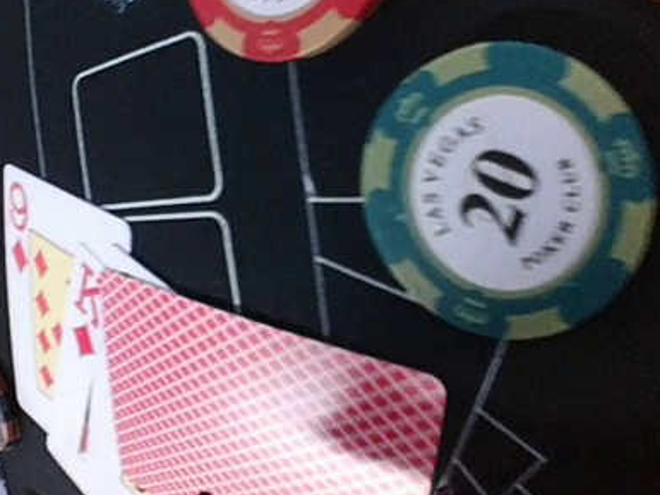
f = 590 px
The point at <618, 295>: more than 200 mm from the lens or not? no
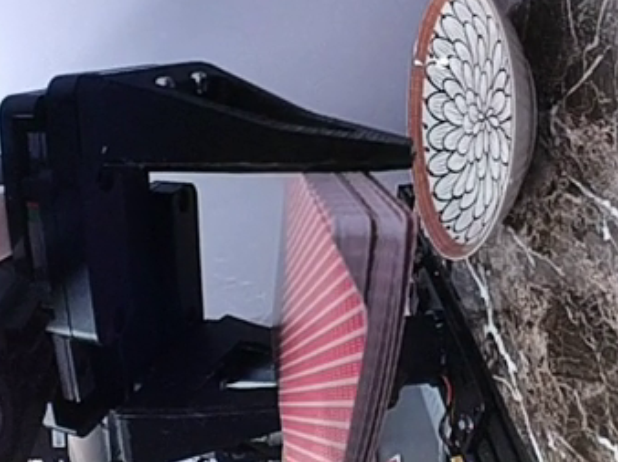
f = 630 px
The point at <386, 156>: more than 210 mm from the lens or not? no
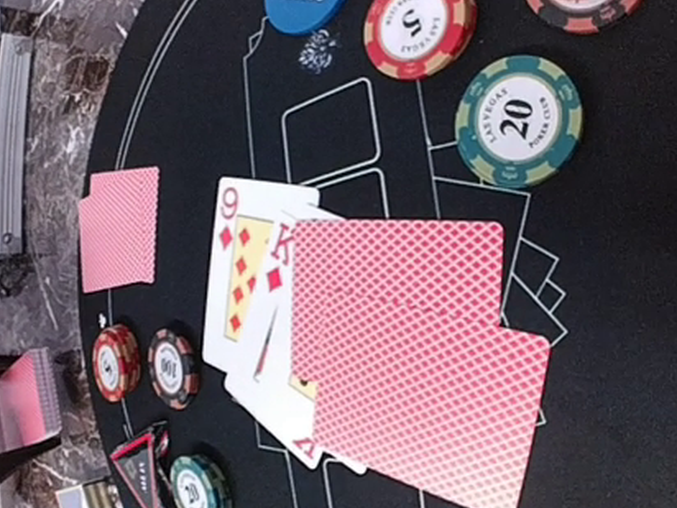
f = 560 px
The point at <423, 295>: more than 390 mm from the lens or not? no
